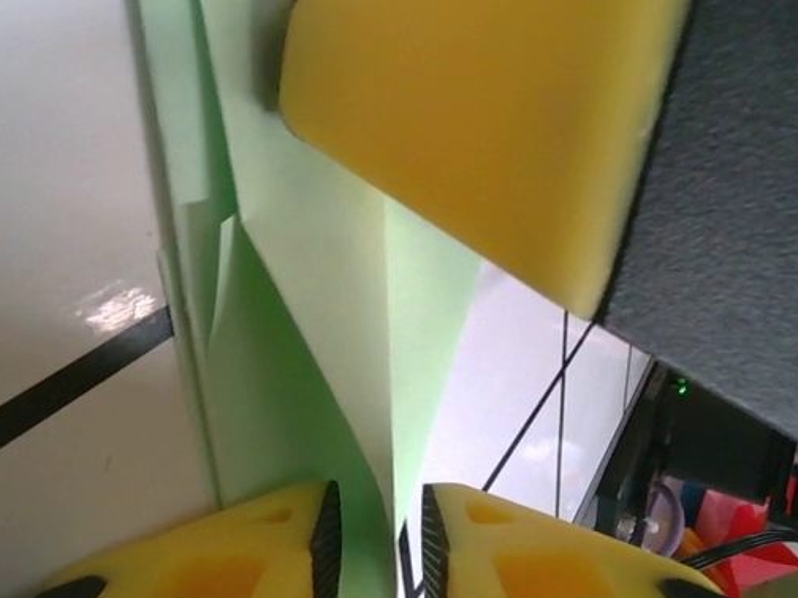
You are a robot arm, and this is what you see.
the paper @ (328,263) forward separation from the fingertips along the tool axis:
12 mm
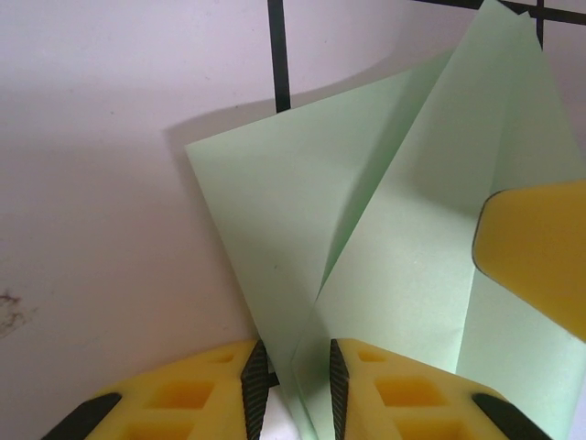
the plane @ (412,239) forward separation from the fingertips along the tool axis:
26 mm
